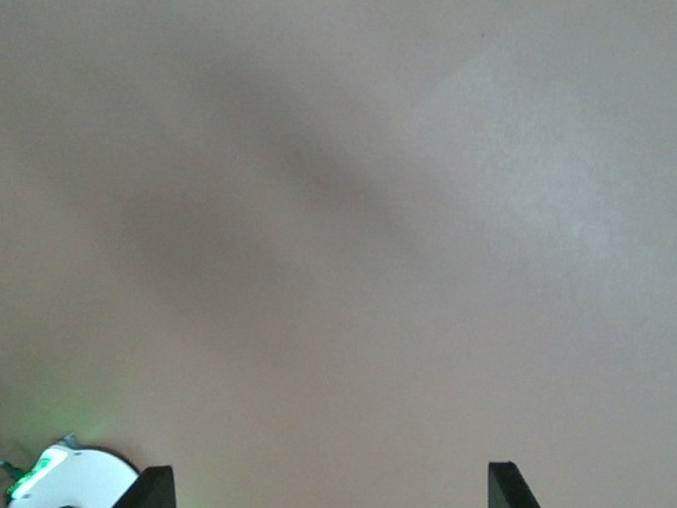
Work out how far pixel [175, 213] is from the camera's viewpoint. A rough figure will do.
About 62 centimeters.
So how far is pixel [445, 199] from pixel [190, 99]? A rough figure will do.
About 29 centimeters.
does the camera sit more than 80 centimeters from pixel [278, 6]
No.
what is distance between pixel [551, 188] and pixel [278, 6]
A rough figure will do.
About 33 centimeters.
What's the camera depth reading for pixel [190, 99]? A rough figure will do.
About 59 centimeters.
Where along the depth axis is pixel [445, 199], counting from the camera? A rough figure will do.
About 54 centimeters.
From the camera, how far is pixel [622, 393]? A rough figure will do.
About 54 centimeters.
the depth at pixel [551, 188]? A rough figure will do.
About 52 centimeters.
